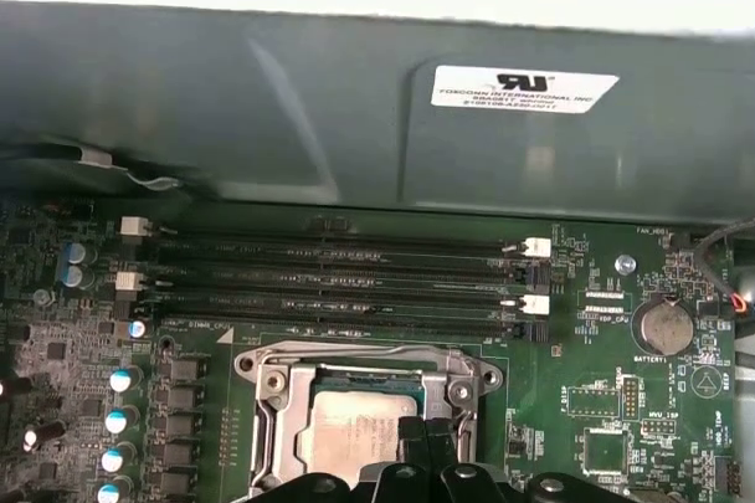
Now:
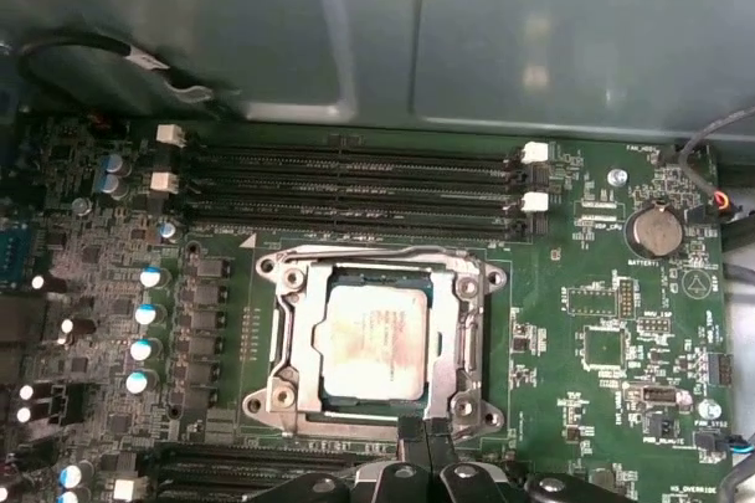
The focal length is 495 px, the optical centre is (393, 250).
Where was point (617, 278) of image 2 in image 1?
[621, 376]
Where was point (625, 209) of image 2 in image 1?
[632, 299]
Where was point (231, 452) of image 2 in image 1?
out of view
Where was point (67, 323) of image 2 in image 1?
[33, 429]
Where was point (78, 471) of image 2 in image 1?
out of view
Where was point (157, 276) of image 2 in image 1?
[127, 380]
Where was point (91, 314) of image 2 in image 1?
[59, 416]
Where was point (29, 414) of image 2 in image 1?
out of view
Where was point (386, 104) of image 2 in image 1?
[373, 194]
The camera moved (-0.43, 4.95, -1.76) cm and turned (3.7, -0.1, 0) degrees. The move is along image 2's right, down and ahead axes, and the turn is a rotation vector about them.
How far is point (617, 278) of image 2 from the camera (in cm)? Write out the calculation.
Same point in image 1: (621, 376)
Lens distortion: small
With the camera's turn undone = (621, 376) rotated by (-3.7, 0.1, 0) degrees = (626, 411)
Shift in y = 411 - 278 = 133 px
Pixels from centre = 411 - 250 = 161 px
Depth = (focal length × move down - pixels from centre × move ahead) / shift = (495 × 4.95 - 161 × (-1.76)) / 133 = (2450.25 - (-283.36)) / 133 = 2733.61 / 133 = 20.6 cm
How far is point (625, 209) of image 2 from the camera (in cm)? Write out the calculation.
Same point in image 1: (632, 299)
Lens distortion: small
With the camera's turn undone = (632, 299) rotated by (-3.7, 0.1, 0) degrees = (635, 332)
Shift in y = 332 - 209 = 123 px
Pixels from centre = 332 - 250 = 82 px
Depth = (focal length × move down - pixels from centre × move ahead) / shift = (495 × 4.95 - 82 × (-1.76)) / 123 = (2450.25 - (-144.32)) / 123 = 2594.57 / 123 = 21.1 cm
